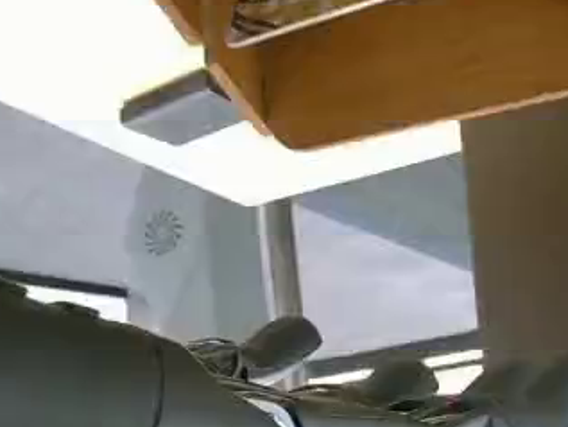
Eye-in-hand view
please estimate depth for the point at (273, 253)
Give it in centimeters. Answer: 188.3 centimeters
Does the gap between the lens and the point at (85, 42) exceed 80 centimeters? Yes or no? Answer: no
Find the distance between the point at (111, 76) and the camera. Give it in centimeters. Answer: 45.5 centimeters
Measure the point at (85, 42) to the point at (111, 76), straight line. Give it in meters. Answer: 0.039 meters
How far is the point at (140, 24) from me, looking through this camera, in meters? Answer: 0.404 meters
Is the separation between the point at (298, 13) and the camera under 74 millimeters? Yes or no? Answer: no
